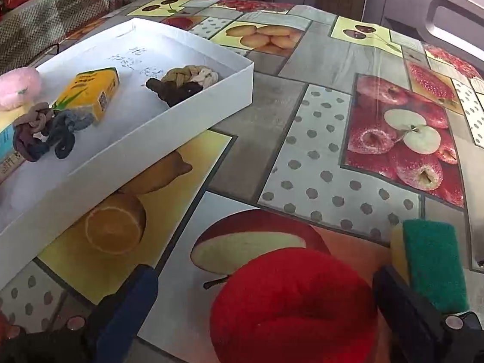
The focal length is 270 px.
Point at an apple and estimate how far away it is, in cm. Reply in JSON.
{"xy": [250, 234], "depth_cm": 16.0}
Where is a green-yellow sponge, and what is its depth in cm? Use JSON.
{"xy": [436, 272], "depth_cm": 11.9}
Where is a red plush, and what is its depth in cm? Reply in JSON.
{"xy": [295, 317], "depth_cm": 9.4}
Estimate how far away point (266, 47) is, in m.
0.32
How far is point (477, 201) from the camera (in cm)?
18.5
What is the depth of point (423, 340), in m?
0.06
